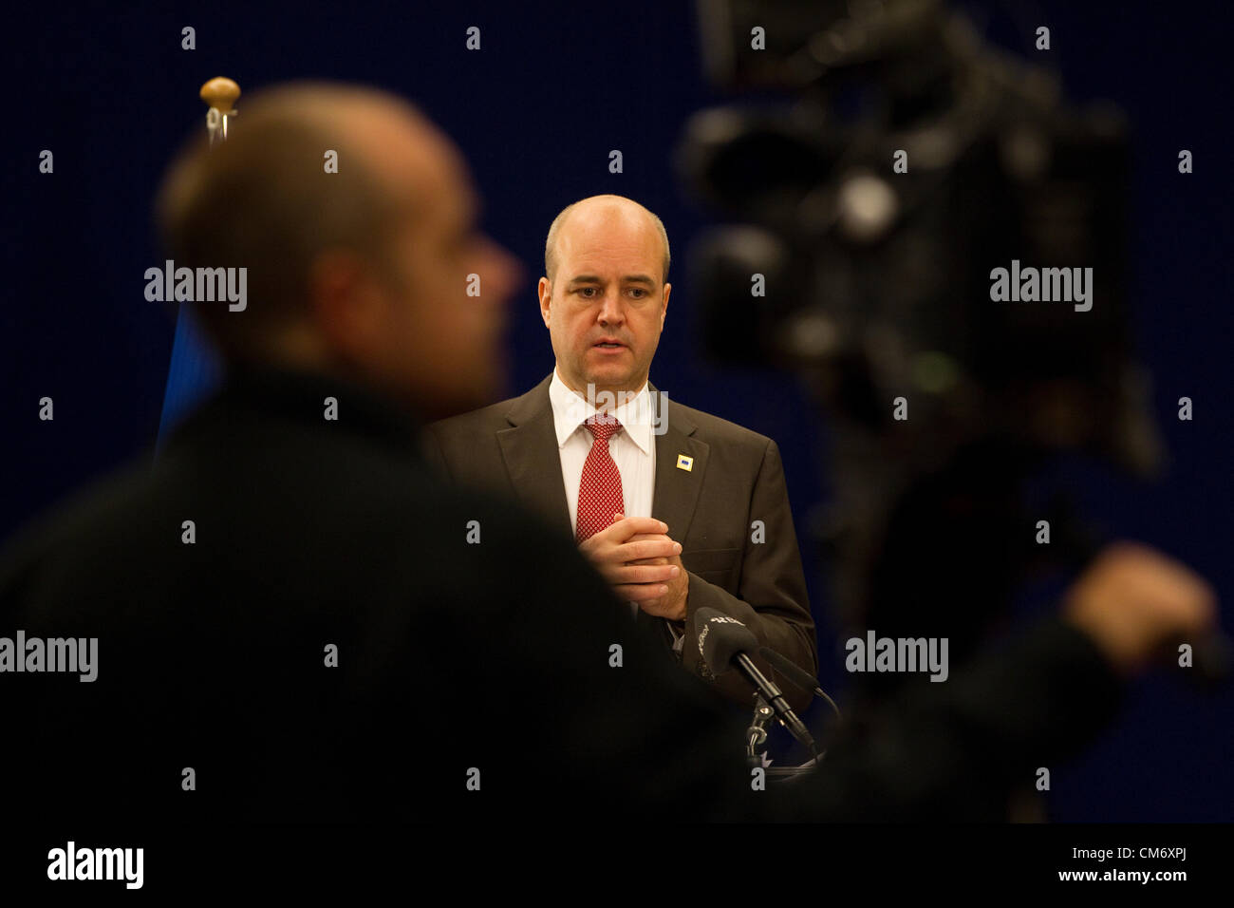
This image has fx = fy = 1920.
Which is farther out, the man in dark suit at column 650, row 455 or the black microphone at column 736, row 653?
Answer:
man in dark suit
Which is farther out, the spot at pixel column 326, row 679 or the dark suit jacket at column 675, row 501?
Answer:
dark suit jacket at column 675, row 501
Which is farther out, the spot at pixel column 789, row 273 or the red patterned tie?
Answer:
red patterned tie
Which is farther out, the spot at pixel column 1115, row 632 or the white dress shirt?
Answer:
white dress shirt
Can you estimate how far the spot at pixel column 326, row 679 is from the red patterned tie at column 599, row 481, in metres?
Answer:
0.90
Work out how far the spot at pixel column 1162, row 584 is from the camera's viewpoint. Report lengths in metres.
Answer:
1.41
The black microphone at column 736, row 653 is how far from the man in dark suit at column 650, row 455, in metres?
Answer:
0.38
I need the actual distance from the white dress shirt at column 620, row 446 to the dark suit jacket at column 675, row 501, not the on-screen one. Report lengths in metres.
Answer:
0.10
